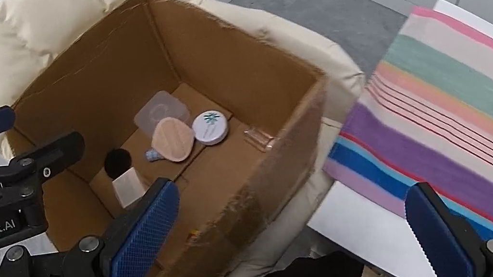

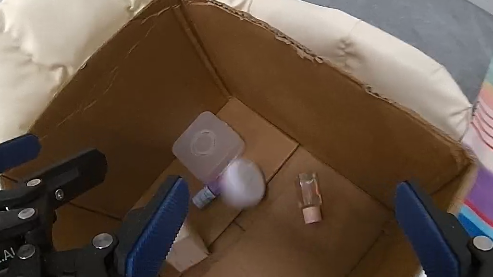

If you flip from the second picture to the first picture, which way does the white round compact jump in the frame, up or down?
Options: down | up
up
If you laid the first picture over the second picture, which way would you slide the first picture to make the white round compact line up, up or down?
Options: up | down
down
